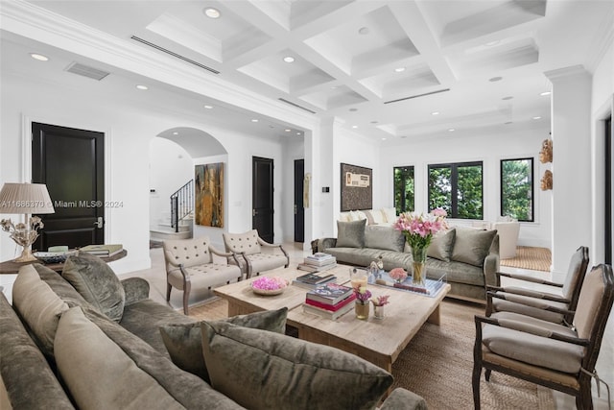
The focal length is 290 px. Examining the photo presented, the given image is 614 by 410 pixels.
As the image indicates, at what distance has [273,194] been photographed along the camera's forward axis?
789 cm

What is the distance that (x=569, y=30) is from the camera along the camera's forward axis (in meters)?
3.07

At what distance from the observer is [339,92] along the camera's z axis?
5457mm

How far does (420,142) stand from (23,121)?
8400 millimetres

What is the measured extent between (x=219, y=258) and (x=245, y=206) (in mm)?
1961

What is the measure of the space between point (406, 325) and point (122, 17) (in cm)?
358

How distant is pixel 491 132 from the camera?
7348 millimetres

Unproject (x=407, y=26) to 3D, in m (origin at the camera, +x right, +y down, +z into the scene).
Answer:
(1.03, -1.83, 3.01)

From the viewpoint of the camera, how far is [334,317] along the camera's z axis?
200 cm

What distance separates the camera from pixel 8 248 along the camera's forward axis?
3.74 metres

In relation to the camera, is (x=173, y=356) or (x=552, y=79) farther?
(x=552, y=79)

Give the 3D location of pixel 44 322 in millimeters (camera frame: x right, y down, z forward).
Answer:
(-974, 434, 1088)

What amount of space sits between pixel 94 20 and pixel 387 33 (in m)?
3.07

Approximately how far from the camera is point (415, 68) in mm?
4441

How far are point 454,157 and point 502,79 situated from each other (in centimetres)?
389

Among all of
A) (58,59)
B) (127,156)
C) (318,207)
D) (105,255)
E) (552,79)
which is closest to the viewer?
(105,255)

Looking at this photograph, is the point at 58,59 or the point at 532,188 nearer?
the point at 58,59

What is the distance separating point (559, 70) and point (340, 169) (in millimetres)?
4043

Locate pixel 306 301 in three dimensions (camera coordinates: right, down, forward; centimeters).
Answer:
(0, 71, 217)

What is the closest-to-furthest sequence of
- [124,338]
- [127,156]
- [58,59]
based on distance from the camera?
[124,338], [58,59], [127,156]

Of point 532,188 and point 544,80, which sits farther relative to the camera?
point 532,188

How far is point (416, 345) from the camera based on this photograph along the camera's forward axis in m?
2.49

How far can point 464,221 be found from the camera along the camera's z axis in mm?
7801
